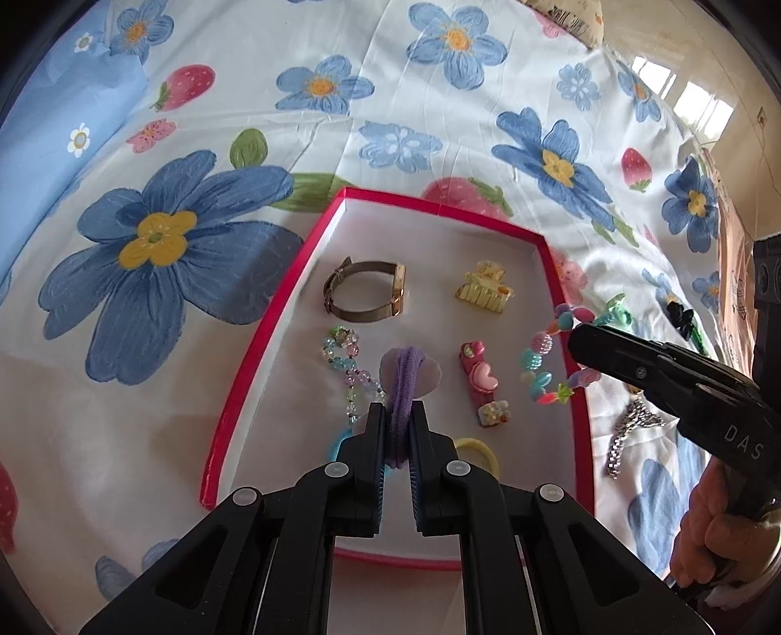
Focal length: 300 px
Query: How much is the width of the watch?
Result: around 5.9 cm
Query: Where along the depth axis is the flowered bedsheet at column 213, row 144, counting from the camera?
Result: around 26.6 cm
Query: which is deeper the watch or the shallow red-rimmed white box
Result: the watch
